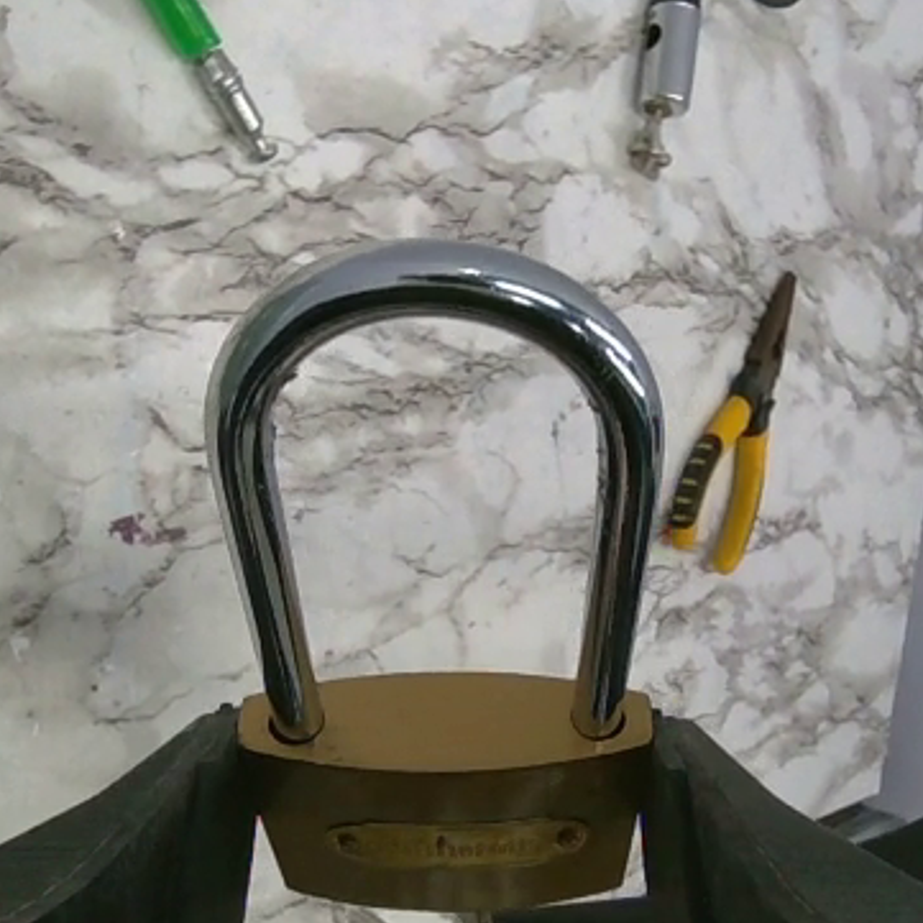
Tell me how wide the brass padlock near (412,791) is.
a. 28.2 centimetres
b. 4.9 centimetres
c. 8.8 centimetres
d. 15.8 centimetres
b
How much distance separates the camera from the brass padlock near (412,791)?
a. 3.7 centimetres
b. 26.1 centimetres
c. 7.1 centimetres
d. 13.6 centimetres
d
